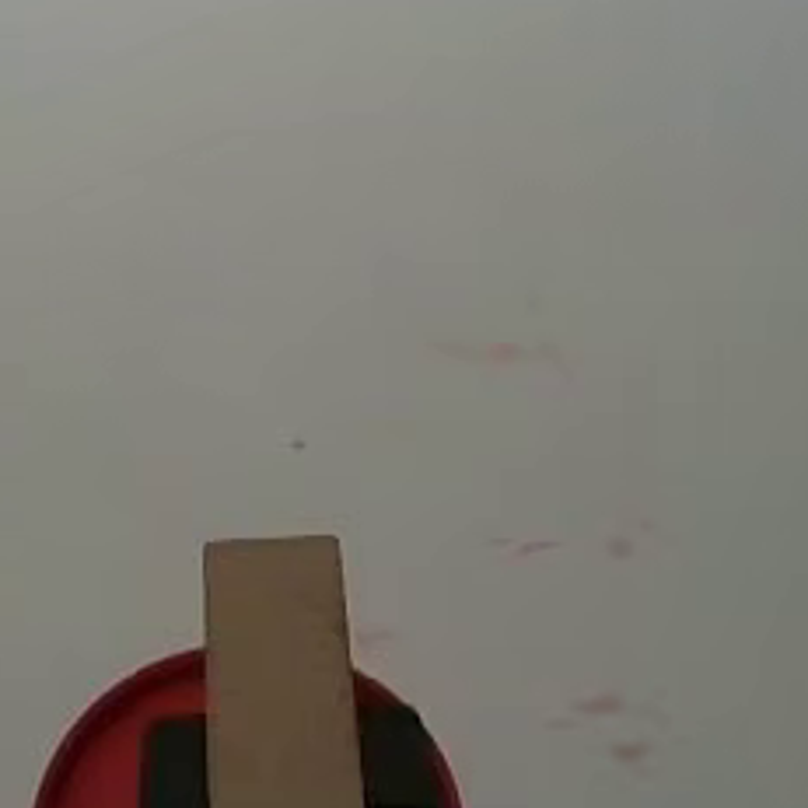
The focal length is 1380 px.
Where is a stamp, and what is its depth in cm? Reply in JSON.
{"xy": [281, 746], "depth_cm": 16.1}
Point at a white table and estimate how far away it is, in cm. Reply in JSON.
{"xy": [704, 260], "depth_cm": 30.6}
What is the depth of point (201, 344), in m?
0.29
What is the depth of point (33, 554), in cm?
25.2
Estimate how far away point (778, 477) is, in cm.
26.3
